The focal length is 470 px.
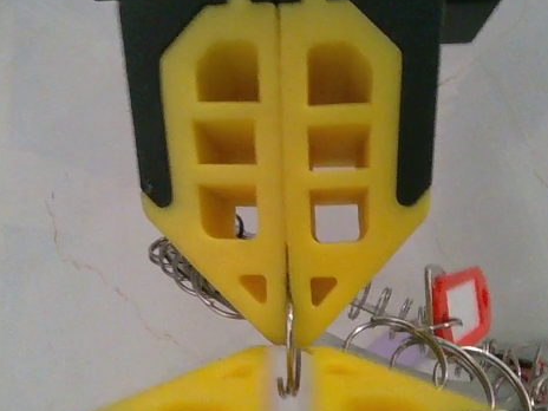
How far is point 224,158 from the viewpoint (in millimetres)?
94

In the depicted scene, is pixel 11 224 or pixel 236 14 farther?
pixel 11 224

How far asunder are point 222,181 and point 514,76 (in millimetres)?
245

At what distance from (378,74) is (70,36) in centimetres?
48.9

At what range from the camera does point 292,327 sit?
8.8 centimetres

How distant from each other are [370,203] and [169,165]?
1.42 inches

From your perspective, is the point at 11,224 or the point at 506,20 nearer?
the point at 506,20

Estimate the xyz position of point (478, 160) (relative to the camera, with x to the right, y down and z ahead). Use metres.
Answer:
(0.118, -0.026, 0.264)

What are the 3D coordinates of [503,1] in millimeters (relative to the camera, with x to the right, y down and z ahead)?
(140, -124, 275)

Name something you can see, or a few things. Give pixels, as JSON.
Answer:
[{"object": "red tag", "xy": [460, 304]}]

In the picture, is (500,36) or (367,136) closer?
(367,136)

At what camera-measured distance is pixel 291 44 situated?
0.247ft

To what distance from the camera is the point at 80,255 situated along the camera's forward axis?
1.329 ft

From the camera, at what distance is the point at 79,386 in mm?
376

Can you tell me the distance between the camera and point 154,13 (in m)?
0.077

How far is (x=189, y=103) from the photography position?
80 millimetres

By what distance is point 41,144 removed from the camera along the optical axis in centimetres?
46.4
